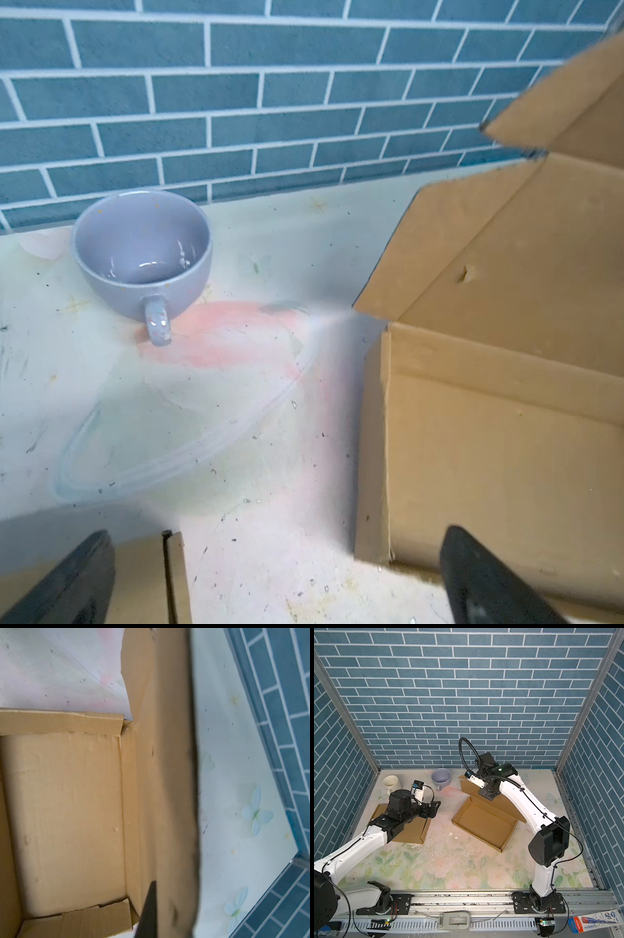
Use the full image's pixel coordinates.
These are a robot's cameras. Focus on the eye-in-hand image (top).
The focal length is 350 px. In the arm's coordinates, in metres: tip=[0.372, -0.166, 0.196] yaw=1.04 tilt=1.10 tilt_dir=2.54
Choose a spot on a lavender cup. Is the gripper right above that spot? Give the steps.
Lavender cup: pixel (142, 254)
Going straight down, the gripper lands at: (232, 586)
Error right in the image ≈ -0.114 m
Error up in the image ≈ 0.273 m
Image right, in the arm's axes = (cos(yaw), sin(yaw)) = (cos(1.04), sin(1.04)) = (0.506, 0.862)
Image up, in the arm's axes = (-sin(yaw), cos(yaw)) = (-0.862, 0.506)
Move = error right × image right + error up × image up = -0.114 × (0.506, 0.862) + 0.273 × (-0.862, 0.506) = (-0.293, 0.040) m
Goal = tip + move = (0.372, -0.166) + (-0.293, 0.040) = (0.079, -0.126) m
Distance to move = √((-0.293)² + 0.040²) = 0.296 m
Lined up (within 0.02 m)? 0.296 ≥ 0.02, so no
